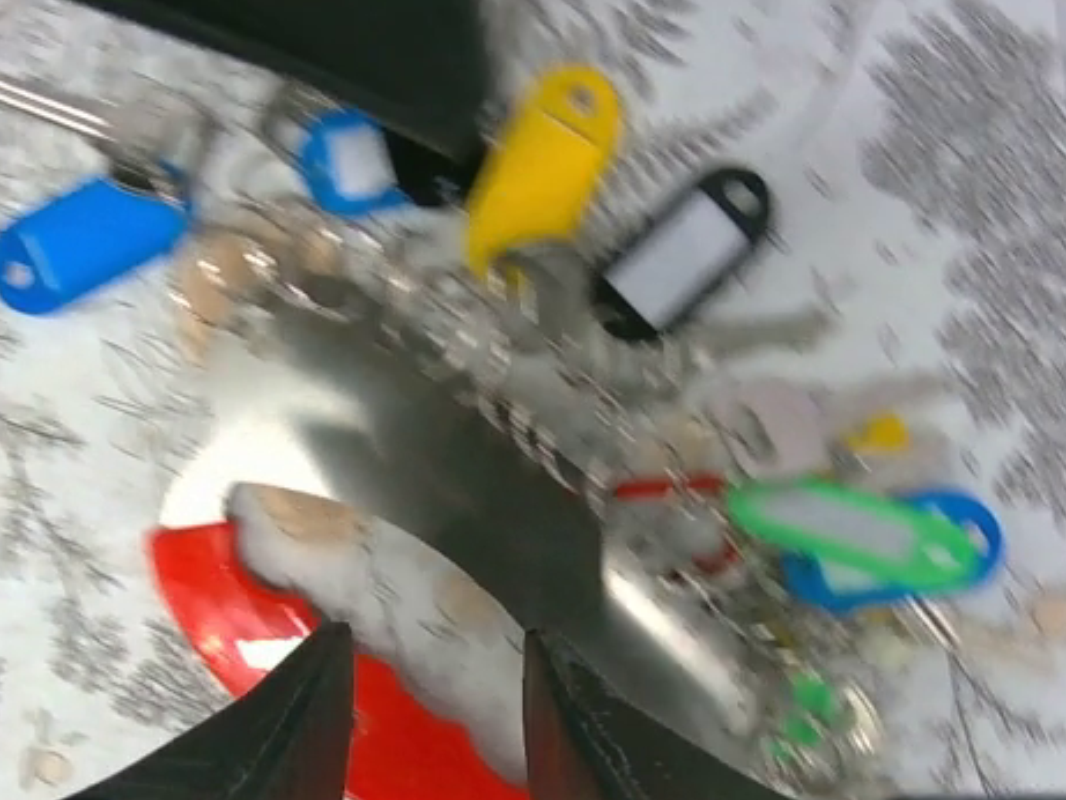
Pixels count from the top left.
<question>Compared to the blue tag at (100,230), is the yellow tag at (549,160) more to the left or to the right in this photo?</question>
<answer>Right.</answer>
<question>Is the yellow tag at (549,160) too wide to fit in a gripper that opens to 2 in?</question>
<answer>Nope.</answer>
